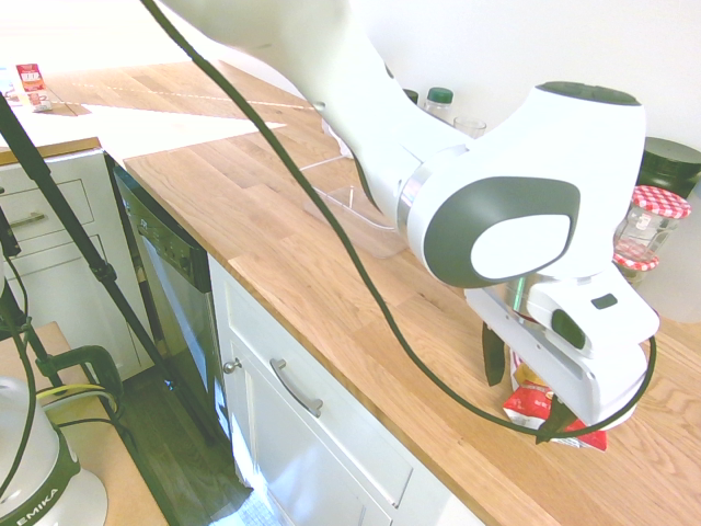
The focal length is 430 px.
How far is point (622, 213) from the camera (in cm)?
30.3
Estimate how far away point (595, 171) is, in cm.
27.9
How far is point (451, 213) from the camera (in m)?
0.265
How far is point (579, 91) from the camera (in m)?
0.273
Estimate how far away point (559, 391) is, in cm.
38.2
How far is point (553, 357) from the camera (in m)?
0.376
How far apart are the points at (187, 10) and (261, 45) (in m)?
0.037
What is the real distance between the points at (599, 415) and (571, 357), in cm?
4.8
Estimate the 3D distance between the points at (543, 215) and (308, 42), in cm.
17.7
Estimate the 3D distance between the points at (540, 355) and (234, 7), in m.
0.365
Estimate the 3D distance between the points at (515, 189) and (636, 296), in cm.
15.9
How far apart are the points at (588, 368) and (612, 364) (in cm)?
2.1
